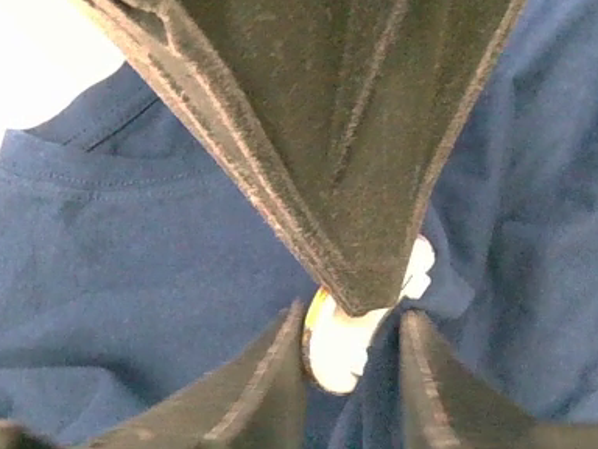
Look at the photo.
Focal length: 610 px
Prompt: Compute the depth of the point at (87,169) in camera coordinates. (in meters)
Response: 0.257

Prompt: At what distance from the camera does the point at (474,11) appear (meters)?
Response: 0.102

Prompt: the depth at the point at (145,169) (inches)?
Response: 10.0

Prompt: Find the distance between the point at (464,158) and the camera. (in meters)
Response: 0.230

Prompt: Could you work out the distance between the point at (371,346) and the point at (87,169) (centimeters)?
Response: 16.1

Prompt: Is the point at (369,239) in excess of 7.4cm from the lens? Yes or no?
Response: Yes.

